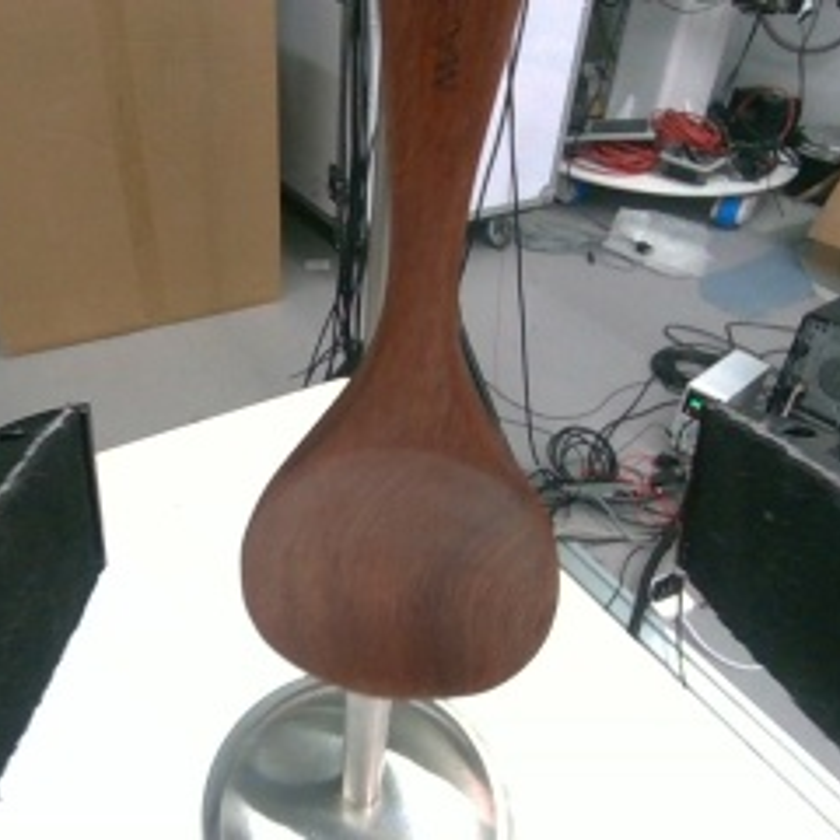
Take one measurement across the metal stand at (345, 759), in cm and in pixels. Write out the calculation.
Physical size ≈ 13.2 cm
Endpoints: (218, 759), (484, 759)
Apparent size = 484 - 218 = 266 px
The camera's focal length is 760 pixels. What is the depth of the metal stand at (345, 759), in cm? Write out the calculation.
Distance = focal length × physical size / apparent size = 760 × 13.2 / 266 = 37.7 cm
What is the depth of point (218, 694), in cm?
41.1
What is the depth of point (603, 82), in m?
2.728
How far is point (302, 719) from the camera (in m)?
0.392
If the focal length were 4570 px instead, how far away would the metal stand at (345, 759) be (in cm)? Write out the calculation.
Distance = focal length × physical size / apparent size = 4570 × 13.2 / 266 = 226.8 cm
